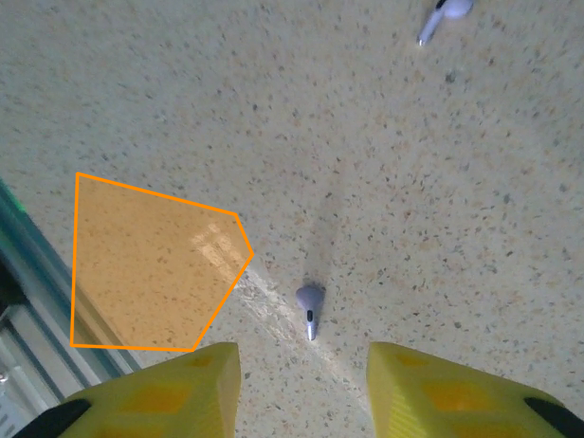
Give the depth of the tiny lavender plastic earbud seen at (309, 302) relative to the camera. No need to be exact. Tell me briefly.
That's 22 cm.
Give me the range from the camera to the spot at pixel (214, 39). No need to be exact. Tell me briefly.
I'd say 24 cm.
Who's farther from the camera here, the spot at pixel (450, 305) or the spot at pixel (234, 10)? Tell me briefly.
The spot at pixel (234, 10).
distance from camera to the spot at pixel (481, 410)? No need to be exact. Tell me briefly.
Close to 6 cm.
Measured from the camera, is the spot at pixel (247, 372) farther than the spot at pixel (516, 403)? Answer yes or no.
yes
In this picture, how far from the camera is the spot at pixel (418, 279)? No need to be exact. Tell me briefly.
21 cm or so.
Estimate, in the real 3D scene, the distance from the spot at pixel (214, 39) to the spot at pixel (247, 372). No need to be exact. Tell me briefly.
approx 22 cm
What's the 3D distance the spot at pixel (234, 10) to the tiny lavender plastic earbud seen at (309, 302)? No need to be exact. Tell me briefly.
roughly 19 cm
